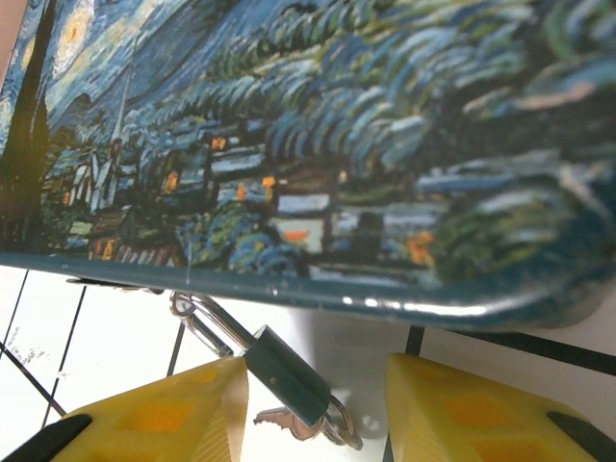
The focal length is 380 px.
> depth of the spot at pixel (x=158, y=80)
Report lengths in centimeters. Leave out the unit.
6.4
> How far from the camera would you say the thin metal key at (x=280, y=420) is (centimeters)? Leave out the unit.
12.0
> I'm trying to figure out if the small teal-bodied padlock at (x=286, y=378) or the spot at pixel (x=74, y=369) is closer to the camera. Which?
small teal-bodied padlock at (x=286, y=378)
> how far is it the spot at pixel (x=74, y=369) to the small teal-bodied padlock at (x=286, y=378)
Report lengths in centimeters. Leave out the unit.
17.4
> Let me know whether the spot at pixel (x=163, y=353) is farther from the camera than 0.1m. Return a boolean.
true
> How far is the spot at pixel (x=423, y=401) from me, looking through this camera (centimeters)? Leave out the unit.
6.7
